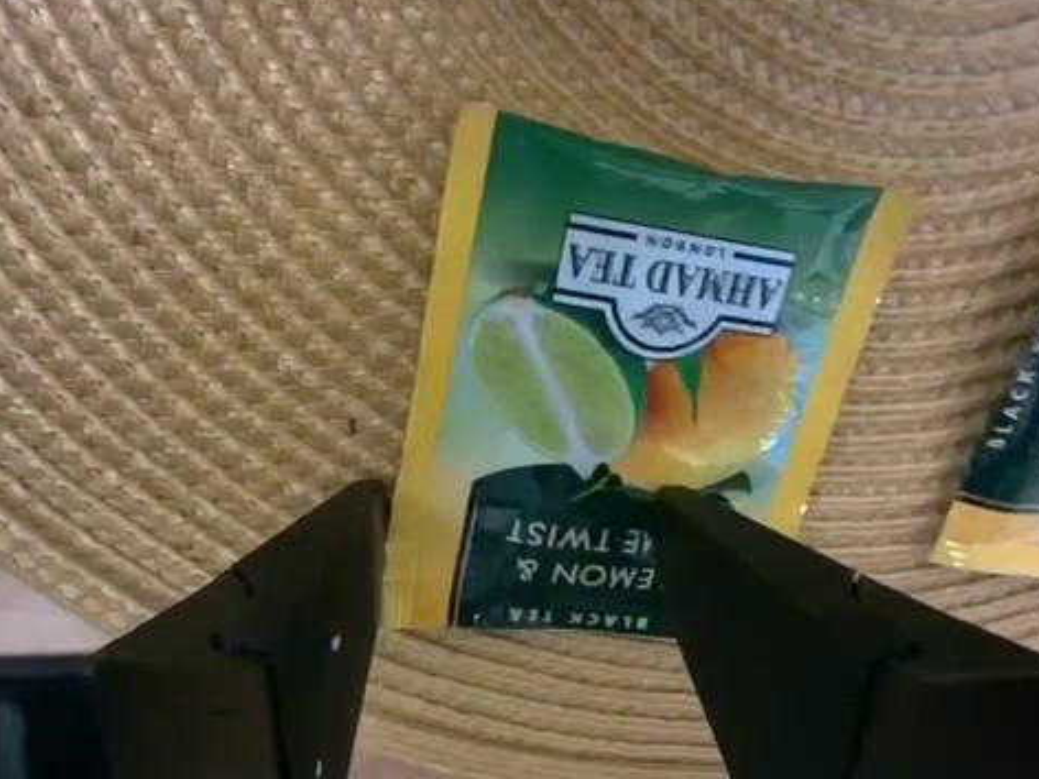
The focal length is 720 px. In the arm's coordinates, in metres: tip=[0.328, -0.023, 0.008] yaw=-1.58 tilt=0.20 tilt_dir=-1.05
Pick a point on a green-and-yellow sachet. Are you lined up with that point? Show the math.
Green-and-yellow sachet: at (632, 436)
Going straight down, the gripper lands at: (525, 513)
Gap right in the picture: about 0.015 m
Gap up in the picture: about 0.013 m
Picture right, in the arm's axes = (cos(yaw), sin(yaw)) = (cos(-1.58), sin(-1.58)) = (-0.009, -1.000)
Picture up, in the arm's axes = (-sin(yaw), cos(yaw)) = (1.000, -0.009)
Move = gap right * picture right + gap up * picture up = 0.015 * (-0.009, -1.000) + 0.013 * (1.000, -0.009) = (0.013, -0.015) m
Goal = tip + move = (0.328, -0.023) + (0.013, -0.015) = (0.341, -0.038) m
Distance to move = sqrt(0.013^2 + (-0.015)^2) = 0.01985 m
Lined up (within 0.02 m)? 0.01985 < 0.02, so yes
